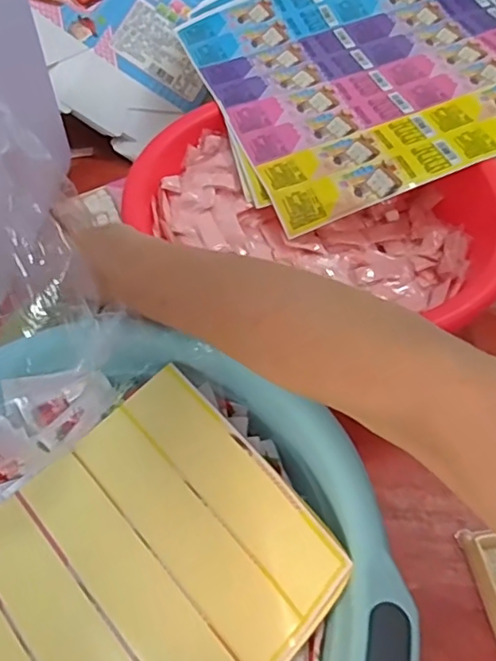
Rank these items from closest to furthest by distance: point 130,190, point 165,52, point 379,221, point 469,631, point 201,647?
point 201,647, point 469,631, point 130,190, point 379,221, point 165,52

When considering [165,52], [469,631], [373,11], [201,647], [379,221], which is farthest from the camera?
[165,52]

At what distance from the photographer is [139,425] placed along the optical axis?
15.37 inches

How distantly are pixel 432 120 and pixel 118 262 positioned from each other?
0.343 metres

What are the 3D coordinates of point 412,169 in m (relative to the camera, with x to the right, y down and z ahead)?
(0.147, -0.145, 0.497)

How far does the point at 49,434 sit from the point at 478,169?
417 millimetres

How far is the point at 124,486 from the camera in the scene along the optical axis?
0.374 metres

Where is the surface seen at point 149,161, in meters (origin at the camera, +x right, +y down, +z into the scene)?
(-0.090, -0.155, 0.507)

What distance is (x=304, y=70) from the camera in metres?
0.570

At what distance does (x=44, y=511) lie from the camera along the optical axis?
363 mm

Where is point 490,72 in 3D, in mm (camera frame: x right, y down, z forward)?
(243, -259, 548)

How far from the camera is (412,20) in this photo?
0.602 m

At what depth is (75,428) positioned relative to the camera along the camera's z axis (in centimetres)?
39.1

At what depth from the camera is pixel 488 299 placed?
1.293 feet

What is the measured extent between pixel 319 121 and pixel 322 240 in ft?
0.401

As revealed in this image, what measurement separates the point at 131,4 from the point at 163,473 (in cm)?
56.5

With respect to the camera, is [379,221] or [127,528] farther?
[379,221]

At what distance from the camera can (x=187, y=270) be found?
13.15 inches

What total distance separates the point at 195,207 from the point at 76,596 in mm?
304

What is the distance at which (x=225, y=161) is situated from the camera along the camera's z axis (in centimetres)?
52.7

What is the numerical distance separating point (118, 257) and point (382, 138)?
0.292 metres

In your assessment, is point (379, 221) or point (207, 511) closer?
point (207, 511)

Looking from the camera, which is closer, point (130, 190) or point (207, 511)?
point (207, 511)
